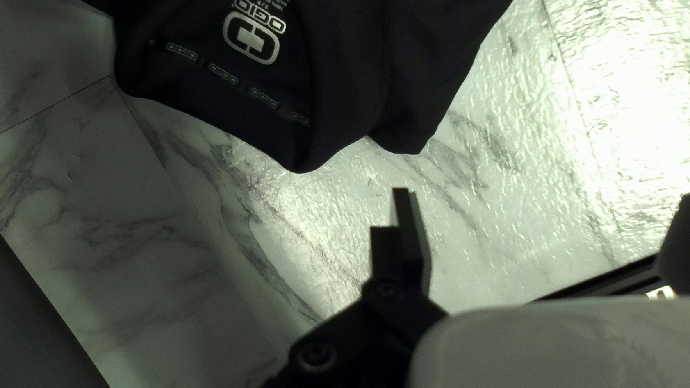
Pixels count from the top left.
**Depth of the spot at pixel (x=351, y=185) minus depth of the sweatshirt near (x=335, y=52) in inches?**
2.8

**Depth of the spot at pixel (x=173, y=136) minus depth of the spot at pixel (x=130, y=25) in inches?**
2.3

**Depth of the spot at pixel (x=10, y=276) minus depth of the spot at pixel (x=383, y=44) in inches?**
4.0

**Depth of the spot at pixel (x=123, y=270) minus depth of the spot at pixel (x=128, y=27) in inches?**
3.5

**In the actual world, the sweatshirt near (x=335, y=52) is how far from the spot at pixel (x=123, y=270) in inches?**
10.1

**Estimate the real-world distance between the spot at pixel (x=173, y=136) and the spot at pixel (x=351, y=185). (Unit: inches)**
5.6

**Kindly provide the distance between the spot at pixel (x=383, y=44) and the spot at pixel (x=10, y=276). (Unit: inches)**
14.3

